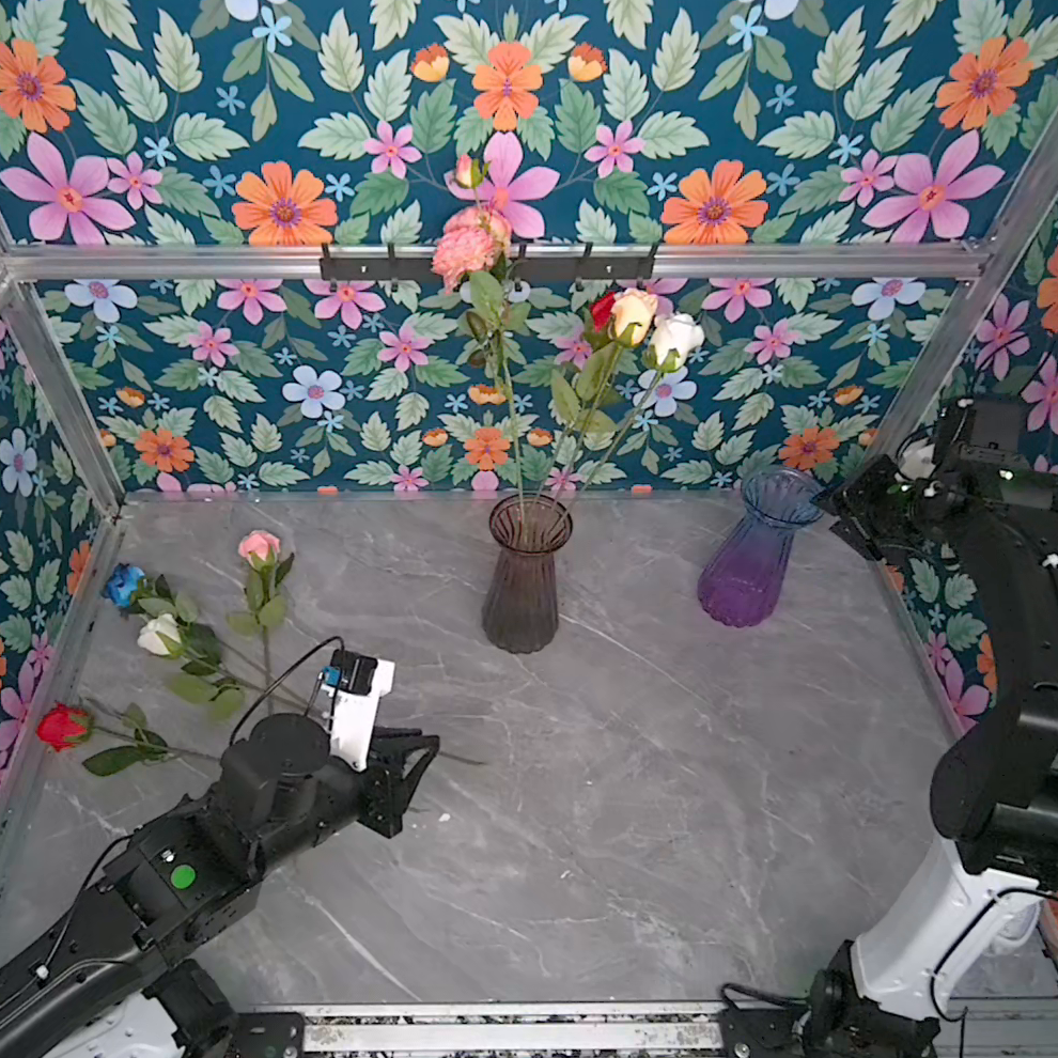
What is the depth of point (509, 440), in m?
1.190
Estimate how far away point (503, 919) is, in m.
0.836
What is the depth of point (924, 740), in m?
0.968
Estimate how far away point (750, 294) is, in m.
0.998
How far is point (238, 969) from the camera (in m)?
0.806
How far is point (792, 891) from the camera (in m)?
0.857
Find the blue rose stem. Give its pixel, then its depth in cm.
(126, 587), 105.9 cm
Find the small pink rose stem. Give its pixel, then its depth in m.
(264, 612), 1.066 m
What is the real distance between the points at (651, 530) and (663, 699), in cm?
29.9
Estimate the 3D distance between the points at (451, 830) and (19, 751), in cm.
57.0
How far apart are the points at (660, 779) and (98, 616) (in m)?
0.782
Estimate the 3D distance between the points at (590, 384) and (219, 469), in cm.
62.7
